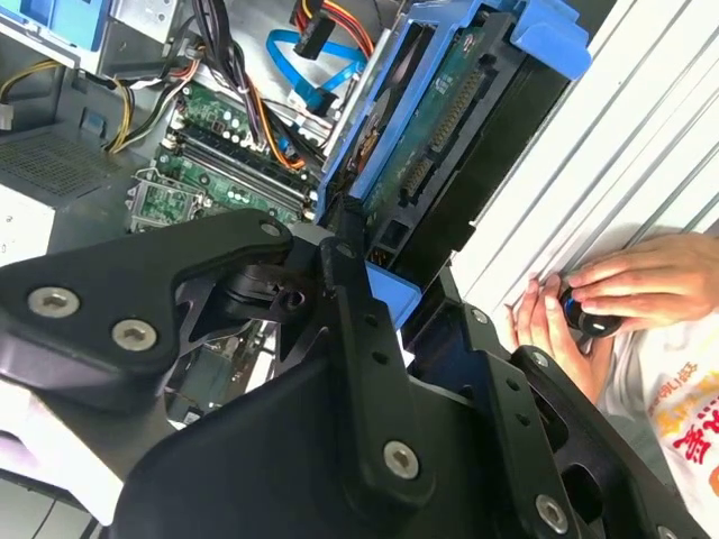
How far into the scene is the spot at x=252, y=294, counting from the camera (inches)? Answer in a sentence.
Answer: From the viewpoint of this photo, the spot at x=252, y=294 is 4.3 in away.
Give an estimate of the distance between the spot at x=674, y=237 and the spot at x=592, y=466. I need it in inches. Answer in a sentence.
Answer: The 3D distance between the spot at x=674, y=237 and the spot at x=592, y=466 comes to 18.0 in.
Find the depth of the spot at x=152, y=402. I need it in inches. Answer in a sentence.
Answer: From the viewpoint of this photo, the spot at x=152, y=402 is 2.6 in away.
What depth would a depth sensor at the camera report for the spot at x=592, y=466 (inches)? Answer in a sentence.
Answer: As far as I can tell, the spot at x=592, y=466 is 3.7 in from the camera.
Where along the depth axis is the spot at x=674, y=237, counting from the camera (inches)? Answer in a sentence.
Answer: The distance between the lens and the spot at x=674, y=237 is 17.8 in.
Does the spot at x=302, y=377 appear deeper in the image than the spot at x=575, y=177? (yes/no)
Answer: No.
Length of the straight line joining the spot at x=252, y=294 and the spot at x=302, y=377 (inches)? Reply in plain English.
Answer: Straight-line distance, the spot at x=252, y=294 to the spot at x=302, y=377: 1.4 in.
